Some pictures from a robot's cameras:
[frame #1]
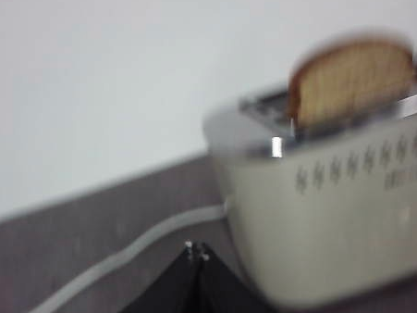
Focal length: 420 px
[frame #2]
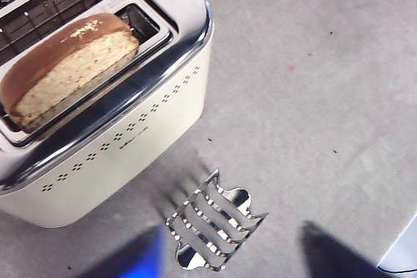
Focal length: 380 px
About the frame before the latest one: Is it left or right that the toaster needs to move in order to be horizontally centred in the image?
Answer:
left
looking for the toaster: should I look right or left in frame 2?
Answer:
left
